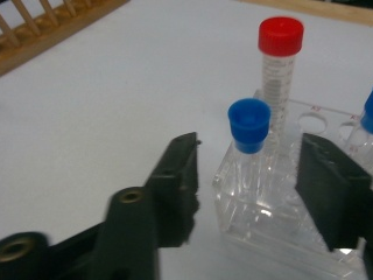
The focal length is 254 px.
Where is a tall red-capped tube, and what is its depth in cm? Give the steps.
Pixel: (280, 53)
Edges: (259, 36), (302, 36)
Span in pixels = 302 - 259 = 43 px
True span ≈ 1.9 cm
Depth = focal length × true span / span in pixels = 254 × 1.9 / 43 = 11.2 cm
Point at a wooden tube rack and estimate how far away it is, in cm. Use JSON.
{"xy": [41, 35], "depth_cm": 34.7}
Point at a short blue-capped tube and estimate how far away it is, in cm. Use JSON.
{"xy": [248, 125], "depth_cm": 9.5}
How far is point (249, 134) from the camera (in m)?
0.096
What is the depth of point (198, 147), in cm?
23.2
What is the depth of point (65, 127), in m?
0.257
